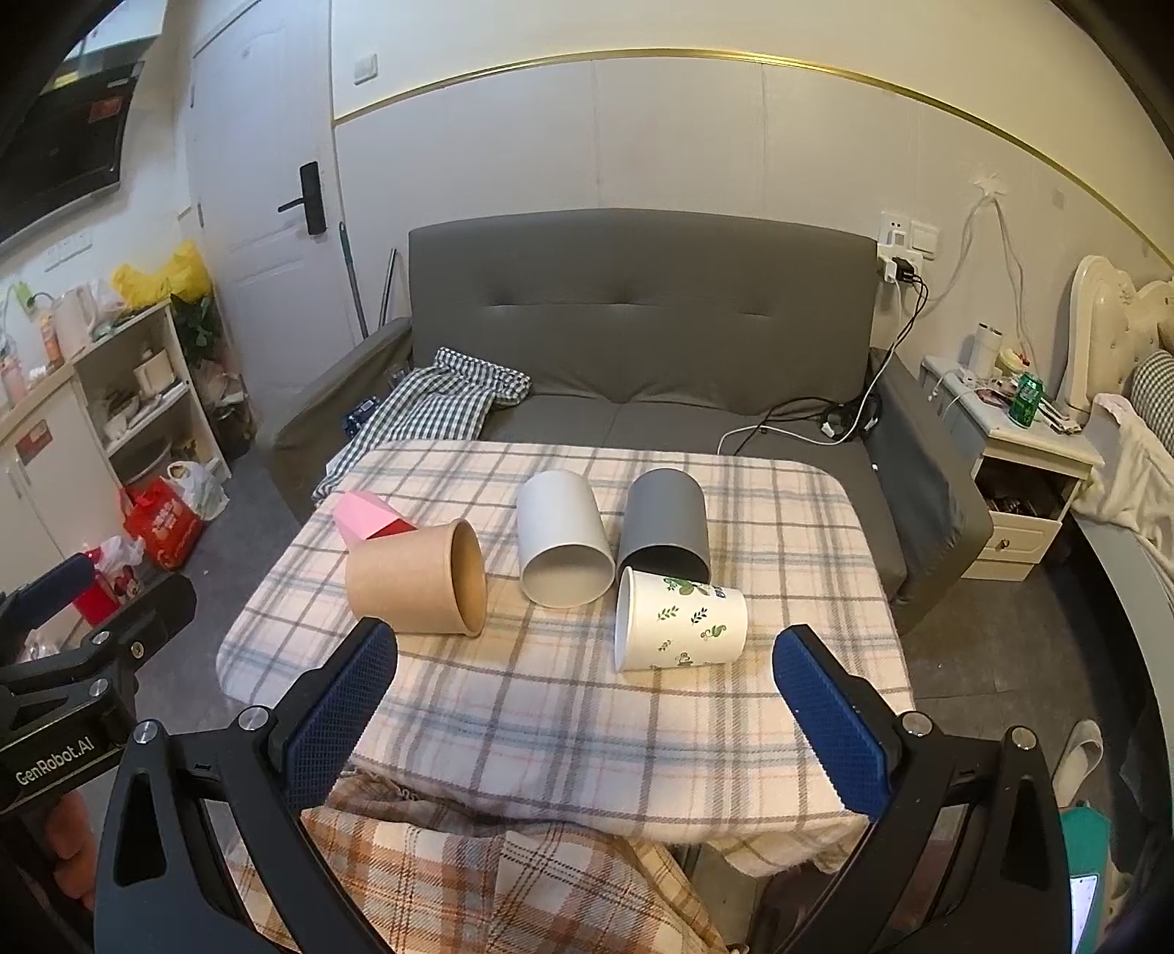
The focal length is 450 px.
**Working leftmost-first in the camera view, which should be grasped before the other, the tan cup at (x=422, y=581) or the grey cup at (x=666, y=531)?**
the tan cup

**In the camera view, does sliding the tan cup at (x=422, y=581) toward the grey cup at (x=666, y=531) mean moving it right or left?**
right

